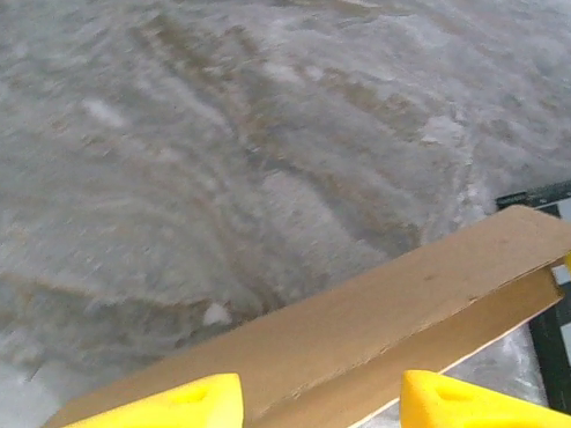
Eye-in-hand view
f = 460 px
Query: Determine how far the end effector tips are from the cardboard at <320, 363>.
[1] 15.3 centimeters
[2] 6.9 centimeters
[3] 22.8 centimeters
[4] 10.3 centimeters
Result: [4] 10.3 centimeters
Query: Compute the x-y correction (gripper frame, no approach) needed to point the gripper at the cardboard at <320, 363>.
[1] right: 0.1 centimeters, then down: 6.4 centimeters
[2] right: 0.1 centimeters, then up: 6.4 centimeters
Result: [1] right: 0.1 centimeters, then down: 6.4 centimeters
